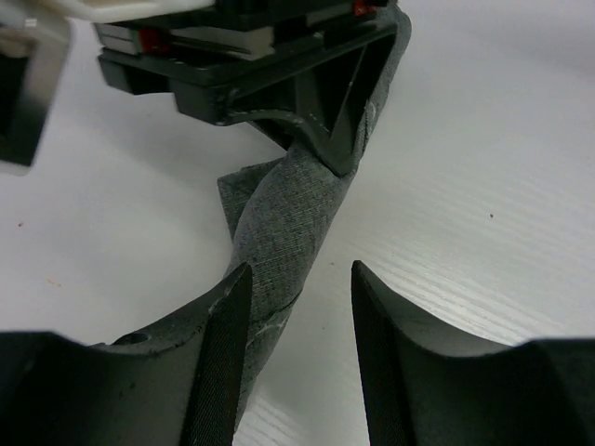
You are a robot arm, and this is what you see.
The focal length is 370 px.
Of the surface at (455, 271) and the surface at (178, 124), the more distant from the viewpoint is the surface at (178, 124).
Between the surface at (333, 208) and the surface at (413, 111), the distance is 4 inches.
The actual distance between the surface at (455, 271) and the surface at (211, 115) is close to 6 inches.
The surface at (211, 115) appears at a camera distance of 4 inches.
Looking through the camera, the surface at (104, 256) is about 9 inches away.
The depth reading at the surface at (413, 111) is 9 inches.
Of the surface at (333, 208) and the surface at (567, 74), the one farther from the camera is the surface at (567, 74).
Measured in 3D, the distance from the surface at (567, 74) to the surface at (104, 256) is 12 inches.
